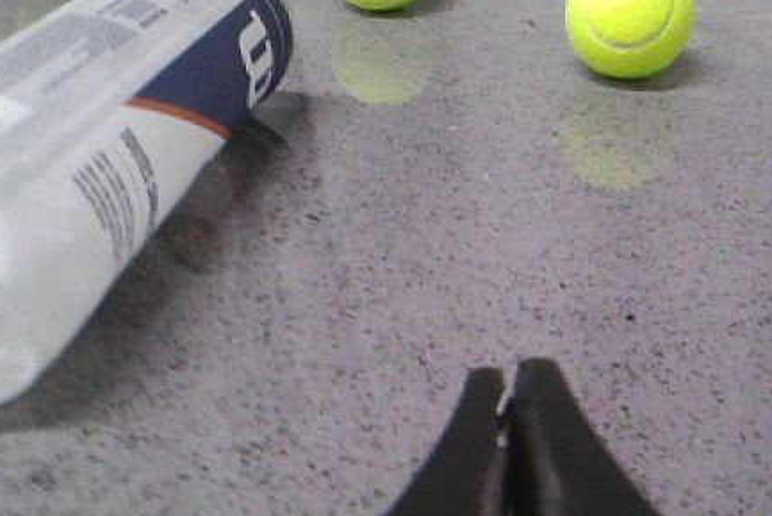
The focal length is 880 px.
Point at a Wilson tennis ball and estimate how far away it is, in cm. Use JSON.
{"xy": [630, 13], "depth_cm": 42.9}
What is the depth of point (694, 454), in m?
0.227
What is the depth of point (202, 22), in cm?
32.9
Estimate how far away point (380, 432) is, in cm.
23.0
